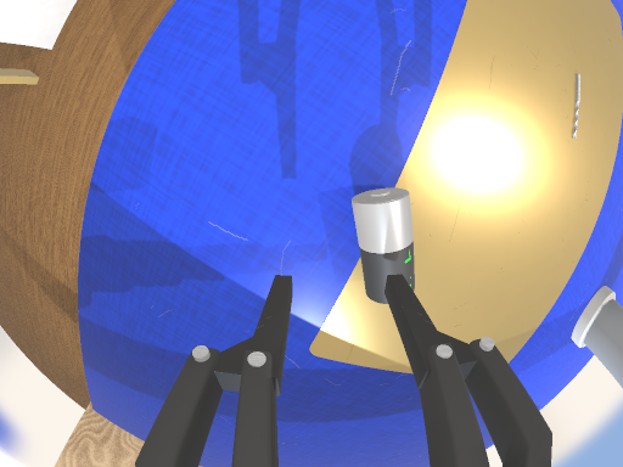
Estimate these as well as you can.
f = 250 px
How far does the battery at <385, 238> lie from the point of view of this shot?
9.9 centimetres.

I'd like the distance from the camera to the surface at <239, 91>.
10.1 centimetres.

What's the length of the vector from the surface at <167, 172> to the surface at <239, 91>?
5.6 centimetres.

